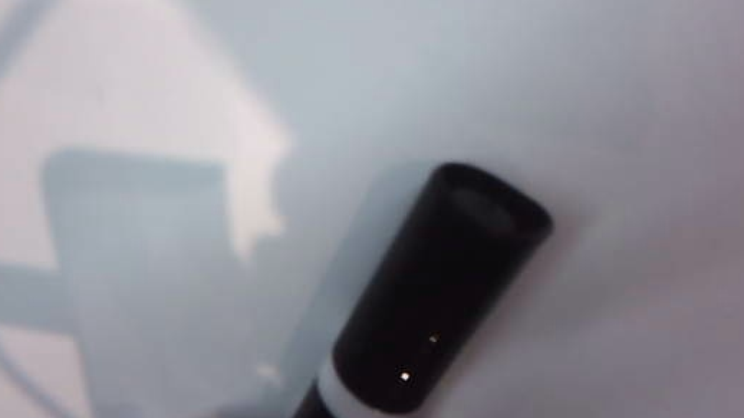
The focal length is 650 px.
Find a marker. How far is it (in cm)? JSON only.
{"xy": [471, 231], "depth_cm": 7.5}
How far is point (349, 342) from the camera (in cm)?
8.8
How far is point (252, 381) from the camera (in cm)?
10.8
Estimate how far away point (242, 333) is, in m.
0.104
